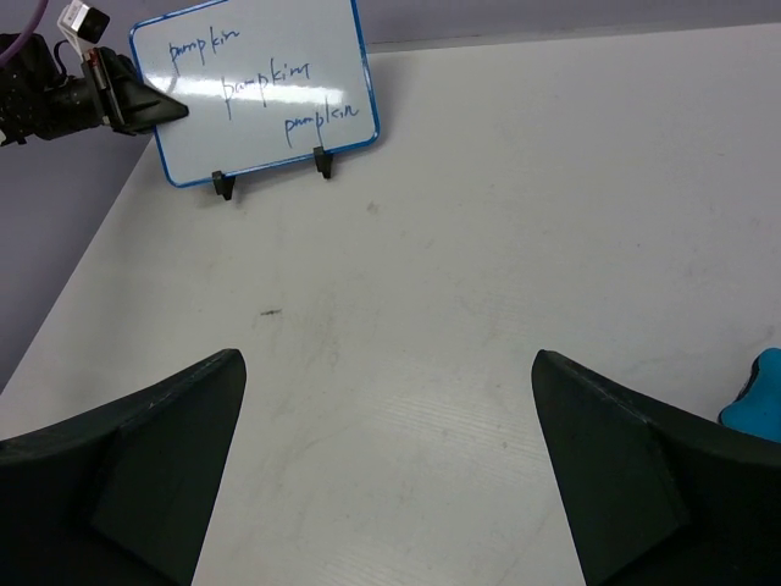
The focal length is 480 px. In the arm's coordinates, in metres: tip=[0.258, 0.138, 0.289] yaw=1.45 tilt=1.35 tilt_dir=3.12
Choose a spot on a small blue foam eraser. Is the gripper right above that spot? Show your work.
Small blue foam eraser: pixel (754, 412)
Going straight down, the gripper lands at: (521, 460)
Gap right in the image ≈ 0.165 m
Gap up in the image ≈ 0.022 m
Image right, in the arm's axes = (cos(yaw), sin(yaw)) = (cos(1.45), sin(1.45)) = (0.121, 0.993)
Image up, in the arm's axes = (-sin(yaw), cos(yaw)) = (-0.993, 0.121)
Move = gap right × image right + gap up × image up = 0.165 × (0.121, 0.993) + 0.022 × (-0.993, 0.121) = (-0.002, 0.167) m
Goal = tip + move = (0.258, 0.138) + (-0.002, 0.167) = (0.256, 0.305) m
Length of the move = √((-0.002)² + 0.167²) = 0.167 m
Lined up (within 0.02 m)? 0.167 ≥ 0.02, so no
